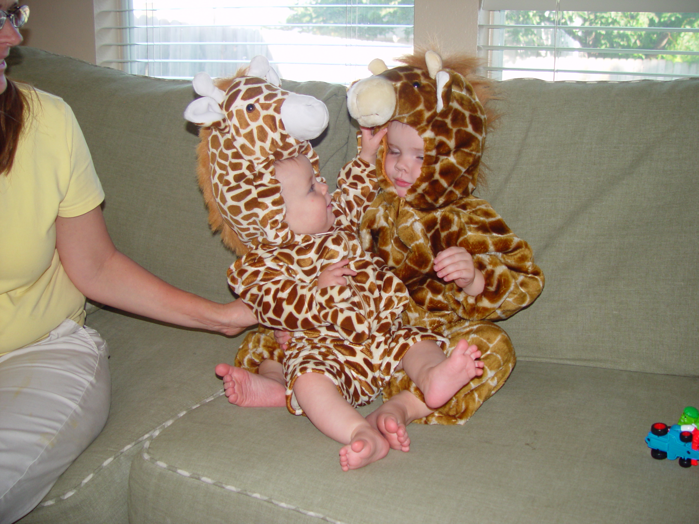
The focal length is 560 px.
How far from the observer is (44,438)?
1019 mm

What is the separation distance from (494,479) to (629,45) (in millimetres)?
1845

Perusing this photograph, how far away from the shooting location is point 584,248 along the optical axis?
1.31 metres

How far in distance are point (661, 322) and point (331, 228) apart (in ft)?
2.54

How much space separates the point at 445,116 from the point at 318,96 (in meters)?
0.48

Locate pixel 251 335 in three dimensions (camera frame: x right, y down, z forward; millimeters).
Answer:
(-251, 188, 1433)

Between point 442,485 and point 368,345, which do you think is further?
point 368,345

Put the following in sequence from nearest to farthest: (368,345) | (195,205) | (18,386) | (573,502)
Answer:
(573,502), (18,386), (368,345), (195,205)

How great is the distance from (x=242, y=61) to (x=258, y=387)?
1.90m

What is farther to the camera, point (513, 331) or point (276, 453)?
point (513, 331)

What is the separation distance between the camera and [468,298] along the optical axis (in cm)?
128

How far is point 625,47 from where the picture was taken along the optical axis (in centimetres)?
210

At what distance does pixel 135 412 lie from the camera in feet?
3.97

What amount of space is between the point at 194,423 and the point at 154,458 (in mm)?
112

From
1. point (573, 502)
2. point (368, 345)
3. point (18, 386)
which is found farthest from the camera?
point (368, 345)

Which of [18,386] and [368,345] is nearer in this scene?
[18,386]

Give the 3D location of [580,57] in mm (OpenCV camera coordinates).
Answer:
(895, -790, 2176)

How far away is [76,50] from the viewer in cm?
279

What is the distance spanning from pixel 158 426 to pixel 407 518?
57 centimetres

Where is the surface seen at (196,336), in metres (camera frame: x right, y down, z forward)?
(-0.43, 0.21, 1.57)

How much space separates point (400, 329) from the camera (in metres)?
1.30

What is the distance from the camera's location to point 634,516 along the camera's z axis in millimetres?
872

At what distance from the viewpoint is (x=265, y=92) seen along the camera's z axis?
1190mm
